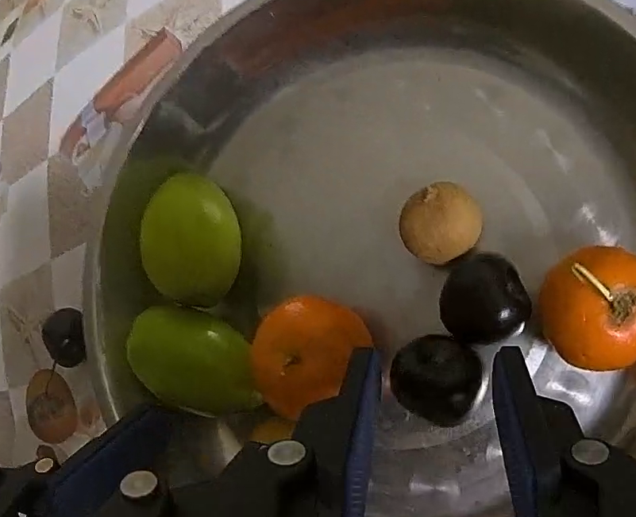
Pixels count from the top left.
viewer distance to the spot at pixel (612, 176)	139 mm
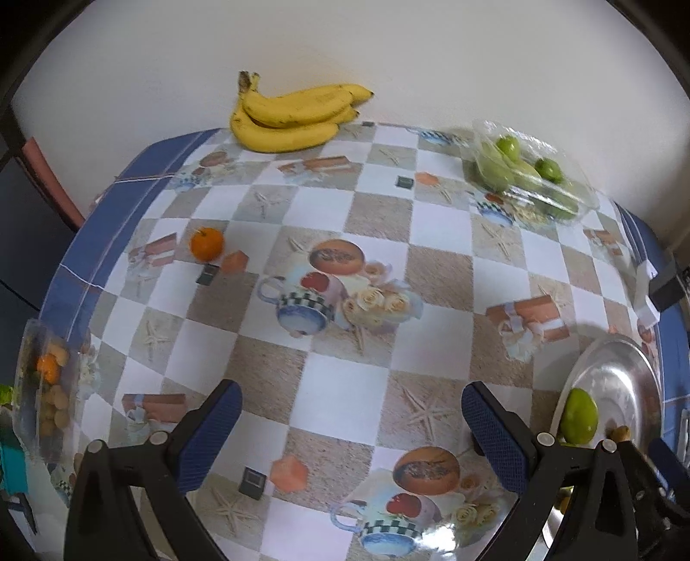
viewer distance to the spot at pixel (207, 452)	72 mm
